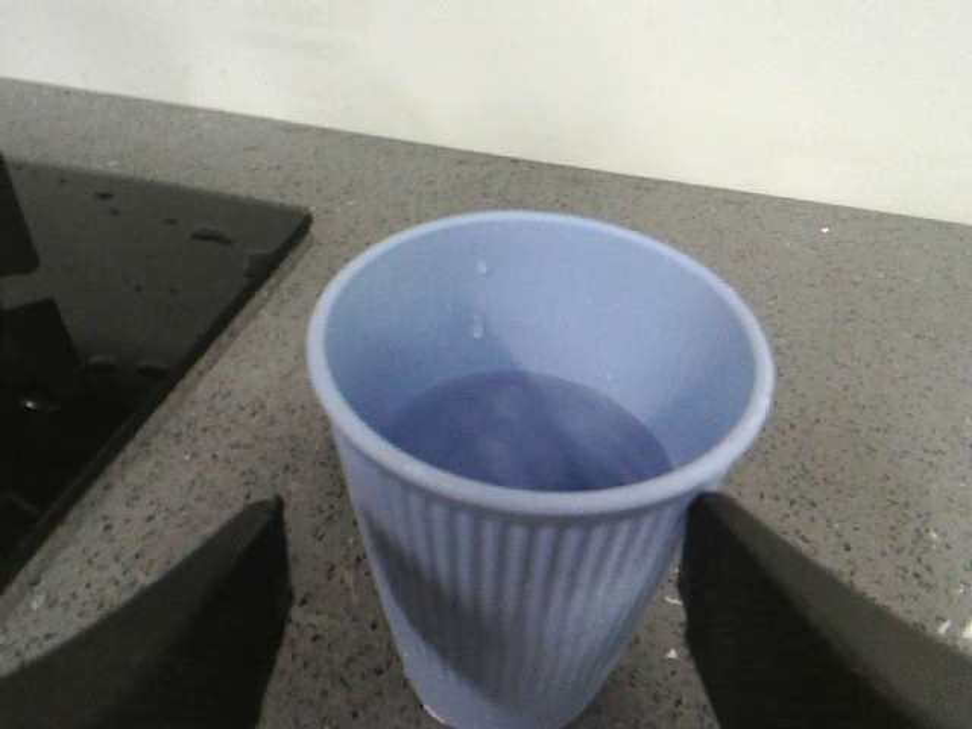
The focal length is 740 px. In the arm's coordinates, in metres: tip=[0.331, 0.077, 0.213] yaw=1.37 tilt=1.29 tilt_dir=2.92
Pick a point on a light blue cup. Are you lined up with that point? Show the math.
Light blue cup: at (514, 591)
Spot straight below the gripper: (496, 550)
Gap right in the picture ≈ 0.003 m
Gap up in the picture ≈ -0.003 m
Picture right, in the arm's axes = (cos(yaw), sin(yaw)) = (cos(1.37), sin(1.37)) = (0.199, 0.980)
Picture up, in the arm's axes = (-sin(yaw), cos(yaw)) = (-0.980, 0.199)
Move = gap right × picture right + gap up × picture up = 0.003 × (0.199, 0.980) + (-0.003) × (-0.980, 0.199) = (0.004, 0.002) m
Goal = tip + move = (0.331, 0.077) + (0.004, 0.002) = (0.335, 0.079) m
Distance to move = √(0.004² + 0.002²) = 0.004 m
Lined up (within 0.02 m)? 0.004 < 0.02, so yes
